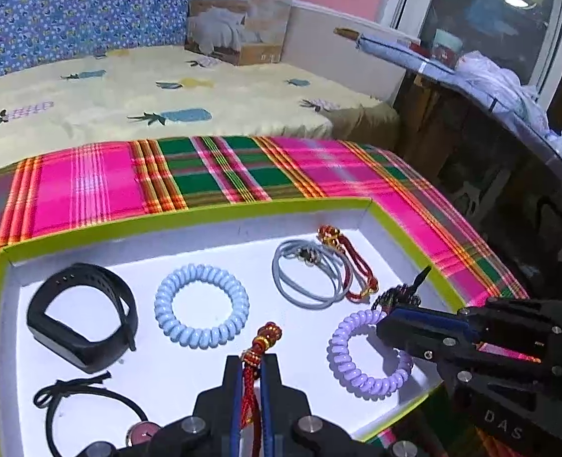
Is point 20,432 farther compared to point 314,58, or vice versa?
point 314,58

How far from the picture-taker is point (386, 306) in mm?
193

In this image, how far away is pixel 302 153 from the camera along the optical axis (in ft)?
1.22

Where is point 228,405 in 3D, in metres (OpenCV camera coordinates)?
(-0.014, 0.050, 0.076)

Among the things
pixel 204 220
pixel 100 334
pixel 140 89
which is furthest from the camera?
pixel 140 89

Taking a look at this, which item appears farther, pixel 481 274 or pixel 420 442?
pixel 481 274

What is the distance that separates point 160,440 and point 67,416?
0.09 m

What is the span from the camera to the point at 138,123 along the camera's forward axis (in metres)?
0.52

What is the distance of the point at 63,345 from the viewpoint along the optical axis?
0.11 m

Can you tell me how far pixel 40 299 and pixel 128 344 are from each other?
57 millimetres

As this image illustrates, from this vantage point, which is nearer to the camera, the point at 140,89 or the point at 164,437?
the point at 164,437

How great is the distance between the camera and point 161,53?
115.4 centimetres

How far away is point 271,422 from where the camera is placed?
0.07m

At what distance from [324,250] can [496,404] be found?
5.87 inches

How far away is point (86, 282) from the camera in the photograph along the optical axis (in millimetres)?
149

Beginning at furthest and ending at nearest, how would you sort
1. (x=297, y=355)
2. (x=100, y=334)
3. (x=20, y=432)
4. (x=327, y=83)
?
(x=327, y=83) → (x=297, y=355) → (x=100, y=334) → (x=20, y=432)

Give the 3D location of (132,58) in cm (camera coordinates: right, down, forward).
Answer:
(-57.6, -73.8, 102.3)

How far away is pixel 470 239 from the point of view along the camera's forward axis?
0.35 m

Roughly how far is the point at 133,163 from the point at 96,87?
668 millimetres

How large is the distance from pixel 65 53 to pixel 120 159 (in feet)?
3.73

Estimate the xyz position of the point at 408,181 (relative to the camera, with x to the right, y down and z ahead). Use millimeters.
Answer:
(180, -72, 409)

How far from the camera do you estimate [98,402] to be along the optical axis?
0.350ft

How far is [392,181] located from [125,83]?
30.70 inches
